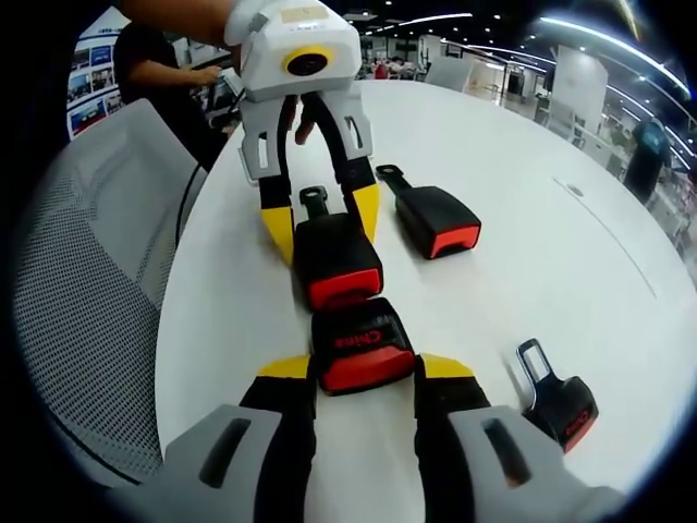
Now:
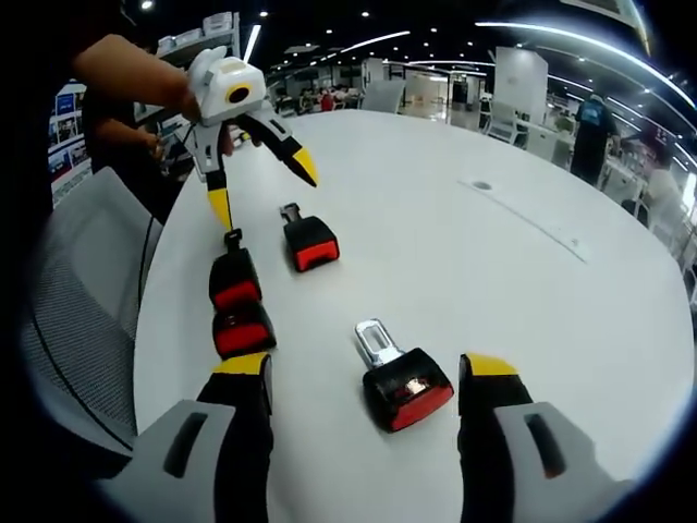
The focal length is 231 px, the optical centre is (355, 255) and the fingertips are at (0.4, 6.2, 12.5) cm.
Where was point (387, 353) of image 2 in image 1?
[548, 381]
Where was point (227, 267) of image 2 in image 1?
[319, 241]
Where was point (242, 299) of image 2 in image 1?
[360, 291]
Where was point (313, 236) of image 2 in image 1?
[453, 217]
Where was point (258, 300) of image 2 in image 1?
[379, 294]
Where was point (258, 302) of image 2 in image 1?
[382, 298]
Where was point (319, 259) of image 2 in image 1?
[453, 247]
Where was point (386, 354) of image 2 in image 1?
[547, 382]
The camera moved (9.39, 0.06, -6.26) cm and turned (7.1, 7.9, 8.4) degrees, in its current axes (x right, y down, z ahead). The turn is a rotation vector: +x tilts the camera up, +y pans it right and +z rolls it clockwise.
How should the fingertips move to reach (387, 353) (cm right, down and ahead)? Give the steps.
In image 1: (548, 381)
Lens distortion: too large to triangulate
Depth ~ 16.4 cm
Right of the camera ~ 2.4 cm
Down from the camera ~ 7.5 cm
From the fingertips = (right, down, depth) - fingertips = (2.4, 7.5, 16.4) - (0.4, 6.2, 12.5) = (2.0, 1.3, 3.9) cm
Is that point where the fingertips would close? no
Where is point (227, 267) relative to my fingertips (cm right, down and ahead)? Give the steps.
In image 1: (319, 241)
Lens distortion: too large to triangulate
Depth ~ 21.2 cm
Right of the camera ~ -13.3 cm
Down from the camera ~ 1.2 cm
From the fingertips = (right, down, depth) - fingertips = (-13.3, 1.2, 21.2) - (0.4, 6.2, 12.5) = (-13.7, -5.0, 8.7) cm
Is that point where the fingertips would close? no
